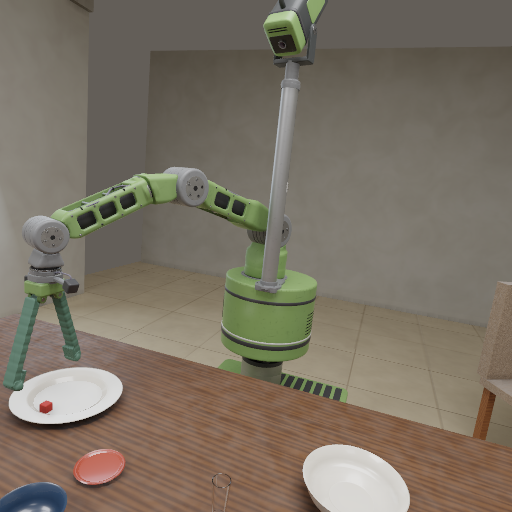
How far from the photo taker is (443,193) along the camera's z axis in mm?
4321

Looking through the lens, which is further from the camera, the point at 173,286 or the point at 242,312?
the point at 173,286

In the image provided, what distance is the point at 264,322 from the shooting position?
127.8 centimetres

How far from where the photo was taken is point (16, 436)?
82.5cm

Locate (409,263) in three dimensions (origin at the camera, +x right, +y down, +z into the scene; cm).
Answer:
(183.4, 9.0, 454.7)

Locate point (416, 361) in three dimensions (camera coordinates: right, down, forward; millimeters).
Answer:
(1375, 904, 3261)

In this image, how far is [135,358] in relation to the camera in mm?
1224

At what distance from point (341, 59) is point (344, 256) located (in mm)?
2340

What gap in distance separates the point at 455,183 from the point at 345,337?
2.200 meters

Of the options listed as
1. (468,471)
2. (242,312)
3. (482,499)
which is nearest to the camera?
(482,499)

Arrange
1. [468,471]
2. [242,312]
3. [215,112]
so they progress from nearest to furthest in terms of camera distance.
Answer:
[468,471] → [242,312] → [215,112]

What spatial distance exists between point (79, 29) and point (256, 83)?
2.102 metres

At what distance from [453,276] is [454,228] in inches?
21.91

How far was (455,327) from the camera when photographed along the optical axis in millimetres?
4270

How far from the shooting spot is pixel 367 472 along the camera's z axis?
80.0cm

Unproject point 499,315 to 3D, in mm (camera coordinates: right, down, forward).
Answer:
(1251, 306, 1956)

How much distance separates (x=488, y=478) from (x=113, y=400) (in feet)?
2.932

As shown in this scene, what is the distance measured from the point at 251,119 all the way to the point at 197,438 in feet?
15.115

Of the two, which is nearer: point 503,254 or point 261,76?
point 503,254

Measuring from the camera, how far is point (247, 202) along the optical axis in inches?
48.22

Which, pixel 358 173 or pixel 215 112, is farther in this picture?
pixel 215 112

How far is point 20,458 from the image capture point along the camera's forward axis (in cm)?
76.6

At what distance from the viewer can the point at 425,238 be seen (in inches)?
175.20
